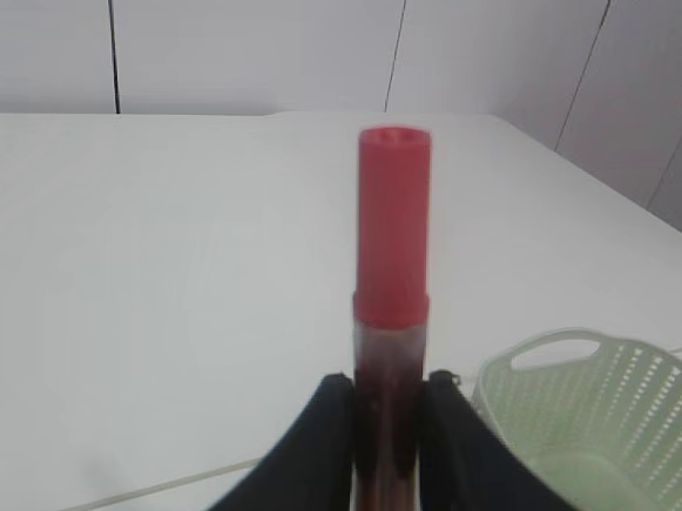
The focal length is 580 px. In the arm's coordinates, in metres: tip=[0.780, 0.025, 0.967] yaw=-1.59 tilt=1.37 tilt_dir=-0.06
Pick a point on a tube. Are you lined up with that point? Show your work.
Tube: at (393, 234)
Spot straight below the gripper: (387, 414)
Error right in the image ≈ -0.008 m
Error up in the image ≈ -0.001 m
Image right, in the arm's axes = (cos(yaw), sin(yaw)) = (cos(-1.59), sin(-1.59)) = (-0.019, -1.000)
Image up, in the arm's axes = (-sin(yaw), cos(yaw)) = (1.000, -0.019)
Move = error right × image right + error up × image up = -0.008 × (-0.019, -1.000) + (-0.001) × (1.000, -0.019) = (-0.001, 0.008) m
Target = tip + move = (0.780, 0.025) + (-0.001, 0.008) = (0.779, 0.033) m
Distance to move = √((-0.001)² + 0.008²) = 0.008 m
Lined up (within 0.02 m)? 0.008 < 0.02, so yes
